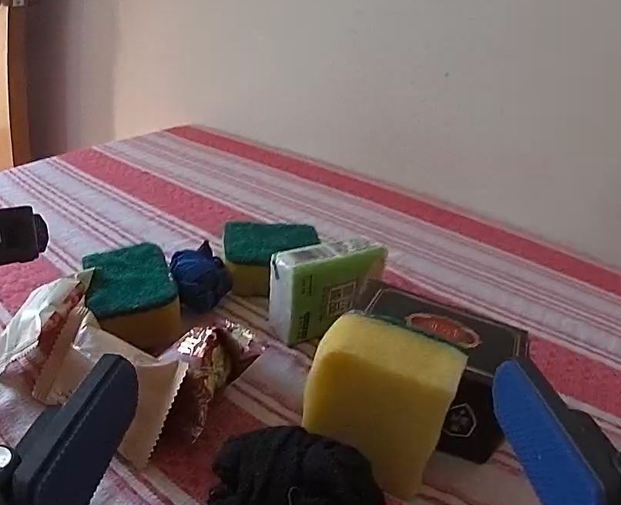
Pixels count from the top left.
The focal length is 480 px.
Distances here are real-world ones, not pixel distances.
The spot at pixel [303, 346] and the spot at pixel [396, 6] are 39 centimeters apart.
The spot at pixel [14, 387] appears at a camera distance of 20 centimeters.
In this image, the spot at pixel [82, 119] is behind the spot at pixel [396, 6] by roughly 38 centimeters.
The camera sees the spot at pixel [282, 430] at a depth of 17 centimeters.
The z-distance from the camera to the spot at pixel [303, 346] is 27 centimeters.
